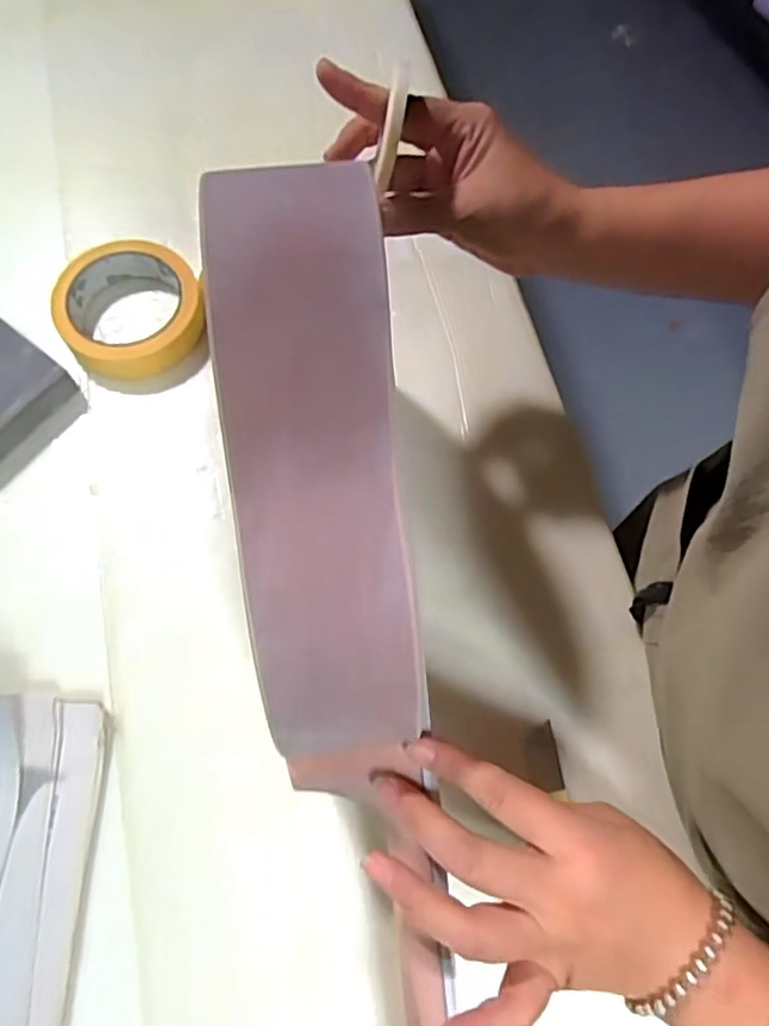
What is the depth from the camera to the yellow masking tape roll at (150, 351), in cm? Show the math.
Opposite edges: (50, 311), (205, 311)
Real size across the line of sight ≈ 11.1 cm
Apparent size = 205 − 50 = 155 px
Focal length ≈ 670 px
Distance from the camera = focal length × real size ÷ apparent size = 670 × 11.1 ÷ 155 = 48.0 cm
